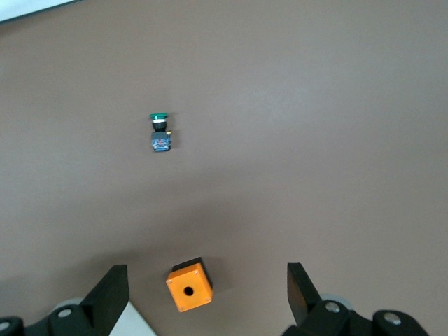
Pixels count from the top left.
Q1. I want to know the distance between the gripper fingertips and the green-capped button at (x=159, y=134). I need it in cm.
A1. 43.7 cm

